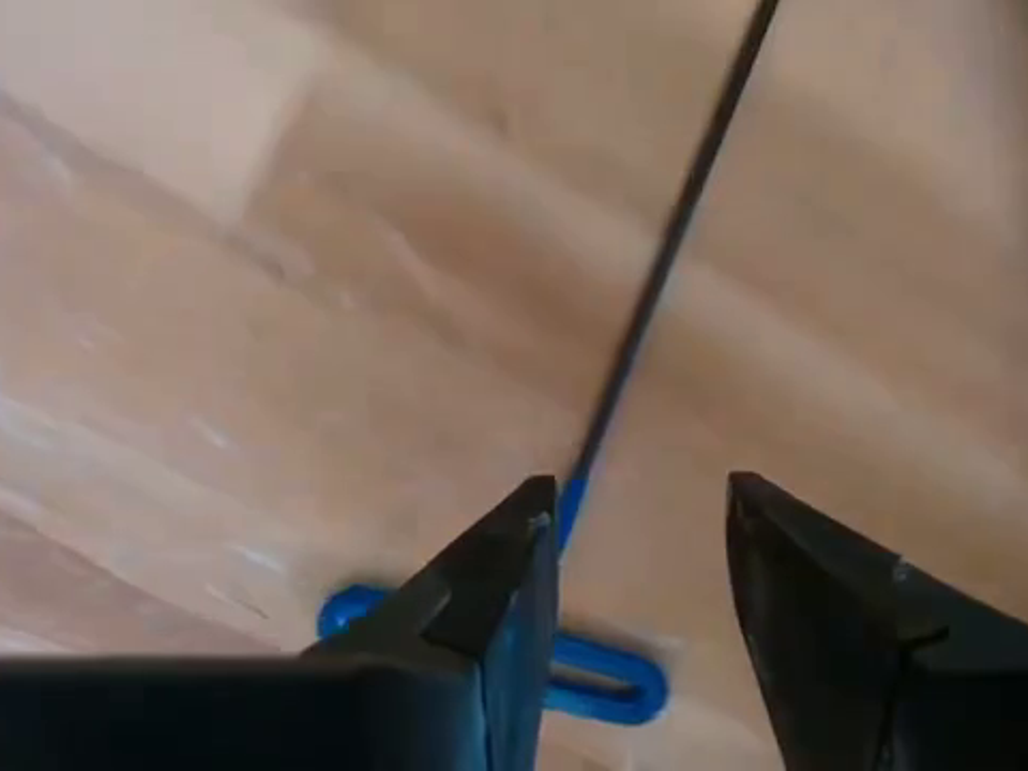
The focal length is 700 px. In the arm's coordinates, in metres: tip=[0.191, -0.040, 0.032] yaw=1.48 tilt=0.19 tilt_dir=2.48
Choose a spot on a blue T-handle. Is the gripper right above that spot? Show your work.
Blue T-handle: at (607, 701)
Where the gripper would land: (611, 424)
Gap right in the picture ~ -0.001 m
Gap up in the picture ~ -0.065 m
Picture right, in the arm's axes = (cos(yaw), sin(yaw)) = (cos(1.48), sin(1.48)) = (0.091, 0.996)
Picture up, in the arm's axes = (-sin(yaw), cos(yaw)) = (-0.996, 0.091)
Move = gap right * picture right + gap up * picture up = -0.001 * (0.091, 0.996) + (-0.065) * (-0.996, 0.091) = (0.065, -0.007) m
Target = tip + move = (0.191, -0.040) + (0.065, -0.007) = (0.256, -0.047) m
Length of the move = sqrt(0.065**2 + (-0.007)**2) = 0.065 m
Lined up (within 0.02 m)? 0.065 >= 0.02, so no
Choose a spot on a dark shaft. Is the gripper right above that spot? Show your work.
Dark shaft: at (652, 300)
Where the gripper would land: (611, 424)
Gap right in the picture ~ 0.009 m
Gap up in the picture ~ 0.027 m
Picture right, in the arm's axes = (cos(yaw), sin(yaw)) = (cos(1.48), sin(1.48)) = (0.091, 0.996)
Picture up, in the arm's axes = (-sin(yaw), cos(yaw)) = (-0.996, 0.091)
Move = gap right * picture right + gap up * picture up = 0.009 * (0.091, 0.996) + 0.027 * (-0.996, 0.091) = (-0.026, 0.011) m
Target = tip + move = (0.191, -0.040) + (-0.026, 0.011) = (0.165, -0.029) m
Length of the move = sqrt((-0.026)**2 + 0.011**2) = 0.028 m
Lined up (within 0.02 m)? 0.028 >= 0.02, so no
